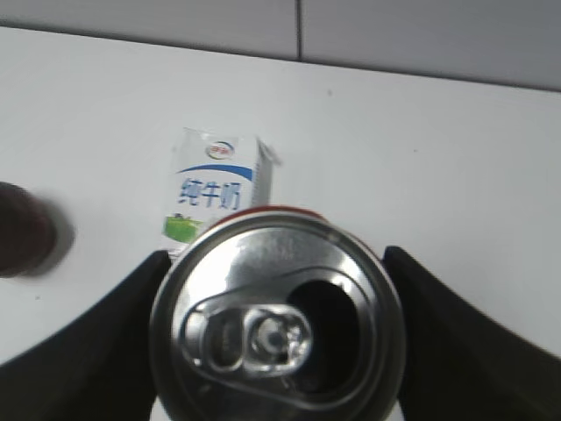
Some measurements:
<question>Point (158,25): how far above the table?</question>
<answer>about 2.1 centimetres</answer>
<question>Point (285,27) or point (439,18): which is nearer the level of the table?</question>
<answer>point (285,27)</answer>
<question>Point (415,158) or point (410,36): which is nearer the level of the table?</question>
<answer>point (415,158)</answer>
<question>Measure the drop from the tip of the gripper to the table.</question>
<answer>about 22.5 centimetres</answer>
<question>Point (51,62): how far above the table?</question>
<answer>about 0.0 centimetres</answer>
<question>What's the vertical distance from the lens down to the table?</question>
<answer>about 34.8 centimetres</answer>
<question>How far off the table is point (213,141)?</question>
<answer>about 3.0 centimetres</answer>
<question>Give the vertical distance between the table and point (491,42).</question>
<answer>about 4.7 centimetres</answer>
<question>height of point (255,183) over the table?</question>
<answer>about 3.6 centimetres</answer>
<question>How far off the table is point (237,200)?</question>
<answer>about 4.1 centimetres</answer>
